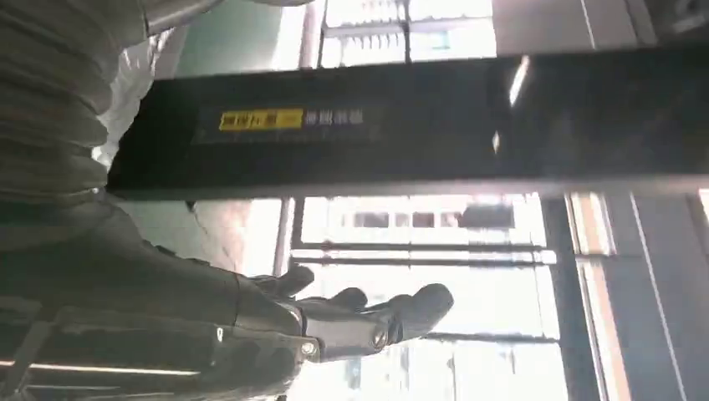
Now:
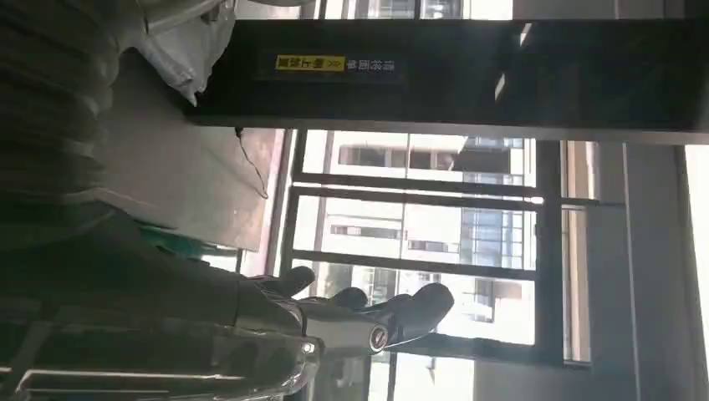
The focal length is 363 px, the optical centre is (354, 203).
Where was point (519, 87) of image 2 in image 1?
[518, 135]
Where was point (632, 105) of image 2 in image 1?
[670, 144]
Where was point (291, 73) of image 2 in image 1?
[238, 134]
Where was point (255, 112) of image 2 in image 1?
[196, 182]
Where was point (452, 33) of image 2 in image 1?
[430, 76]
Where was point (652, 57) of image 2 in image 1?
[682, 85]
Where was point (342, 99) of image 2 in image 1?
[299, 161]
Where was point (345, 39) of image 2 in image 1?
[298, 91]
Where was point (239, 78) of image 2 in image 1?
[177, 143]
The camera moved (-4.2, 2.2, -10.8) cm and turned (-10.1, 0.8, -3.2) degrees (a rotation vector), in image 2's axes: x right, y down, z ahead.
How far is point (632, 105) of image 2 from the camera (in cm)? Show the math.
Match in image 1: (670, 144)
Lens distortion: small
With the camera's turn undone = (670, 144) rotated by (10.1, -0.8, 3.2) degrees = (679, 95)
Disparity in x = 679 − 632 = 47 px
Pixels from centre = 679 − 354 = 325 px
Depth = (focal length × move right − pixels from centre × move ahead) ÷ disparity = (363 × (-4.2) − 325 × (-10.8)) ÷ 47 = (-1524.6 − (-3510)) ÷ 47 = 1985.4 ÷ 47 = 42.2 cm
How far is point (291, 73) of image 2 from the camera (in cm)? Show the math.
Match in image 1: (238, 134)
Lens distortion: small
With the camera's turn undone = (238, 134) rotated by (10.1, -0.8, 3.2) degrees = (232, 57)
Disparity in x = 232 − 291 = -59 px
Pixels from centre = 232 − 354 = -122 px
Depth = (focal length × move right − pixels from centre × move ahead) ÷ disparity = (363 × (-4.2) − (-122) × (-10.8)) ÷ (-59) = (-1524.6 − 1317.6) ÷ (-59) = -2842.2 ÷ (-59) = 48.2 cm
